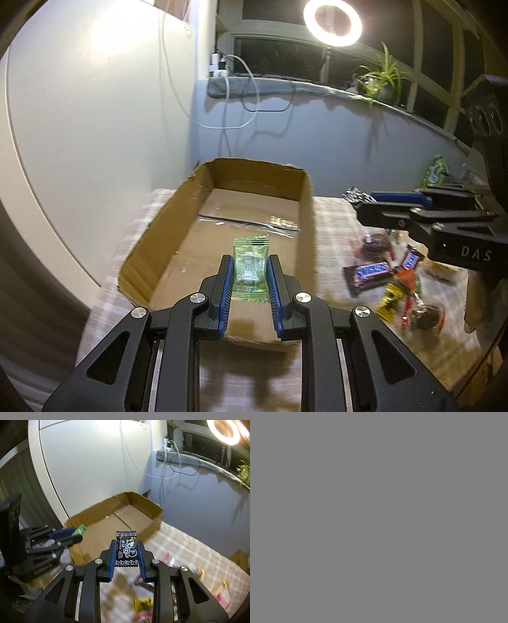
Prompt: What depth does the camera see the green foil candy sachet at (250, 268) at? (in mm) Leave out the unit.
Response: 118

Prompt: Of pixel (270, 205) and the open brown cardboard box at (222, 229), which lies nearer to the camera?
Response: open brown cardboard box at (222, 229)

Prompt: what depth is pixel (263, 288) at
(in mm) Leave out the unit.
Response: 111

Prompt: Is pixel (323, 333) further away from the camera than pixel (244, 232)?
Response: no

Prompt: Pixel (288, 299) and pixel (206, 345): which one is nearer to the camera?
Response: pixel (288, 299)

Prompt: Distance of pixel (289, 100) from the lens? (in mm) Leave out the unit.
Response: 597

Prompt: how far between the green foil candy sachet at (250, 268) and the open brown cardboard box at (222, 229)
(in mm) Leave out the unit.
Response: 165

